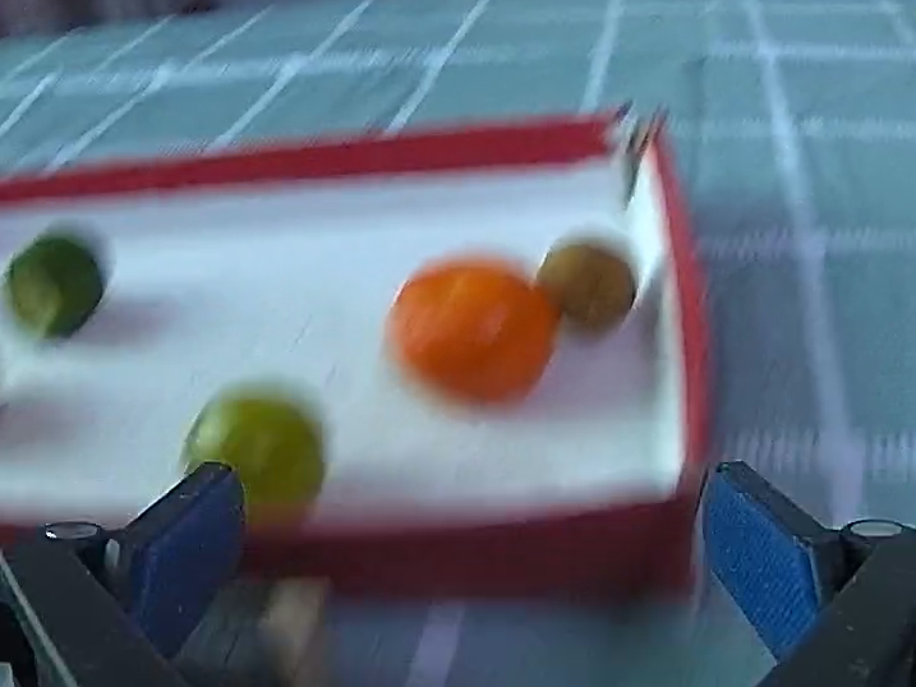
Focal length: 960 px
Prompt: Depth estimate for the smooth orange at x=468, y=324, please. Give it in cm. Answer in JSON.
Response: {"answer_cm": 24}

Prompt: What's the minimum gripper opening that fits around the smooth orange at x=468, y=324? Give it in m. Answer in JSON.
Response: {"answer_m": 0.04}

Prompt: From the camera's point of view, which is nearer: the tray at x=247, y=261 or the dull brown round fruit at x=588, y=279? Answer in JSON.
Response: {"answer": "dull brown round fruit"}

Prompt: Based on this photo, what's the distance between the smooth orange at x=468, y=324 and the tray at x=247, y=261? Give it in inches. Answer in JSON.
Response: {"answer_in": 5}

